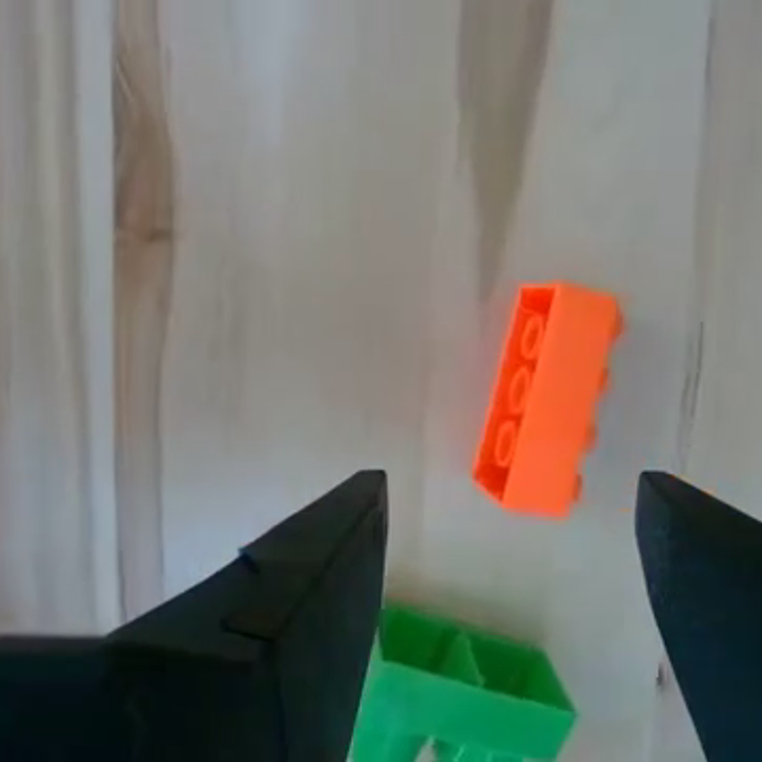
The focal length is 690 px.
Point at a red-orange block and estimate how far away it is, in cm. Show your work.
Location: (542, 398)
Edge pixels: (518, 510), (574, 284)
Size in pixels = sqrt((574 - 518)^2 + (510 - 284)^2) = 233 px
Real size: about 6.2 cm
Distance = focal length * real size / size in pixels = 690 * 6.2 / 233 = 18.4 cm
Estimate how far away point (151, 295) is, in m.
0.19
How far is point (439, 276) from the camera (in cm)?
20.6
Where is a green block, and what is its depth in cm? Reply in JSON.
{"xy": [460, 678], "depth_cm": 20.0}
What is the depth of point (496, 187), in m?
0.21
